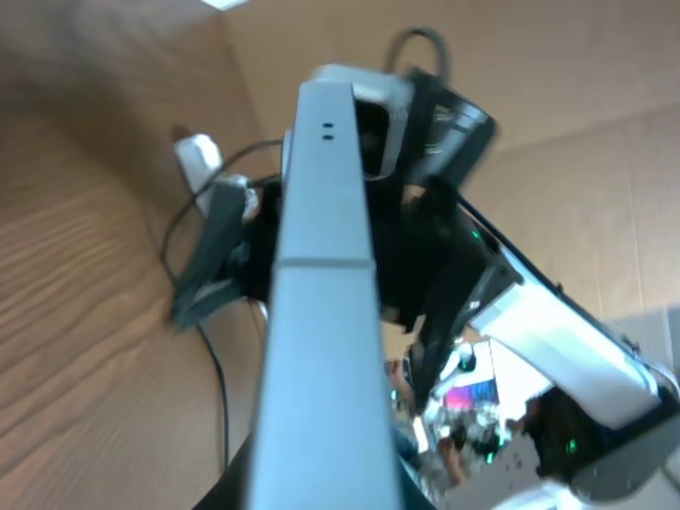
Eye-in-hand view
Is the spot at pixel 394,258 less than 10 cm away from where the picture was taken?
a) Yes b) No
b
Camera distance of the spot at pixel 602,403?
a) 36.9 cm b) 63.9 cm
a
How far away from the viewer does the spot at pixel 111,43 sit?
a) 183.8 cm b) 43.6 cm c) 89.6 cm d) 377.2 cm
b
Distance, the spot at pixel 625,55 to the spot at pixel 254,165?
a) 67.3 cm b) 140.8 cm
a
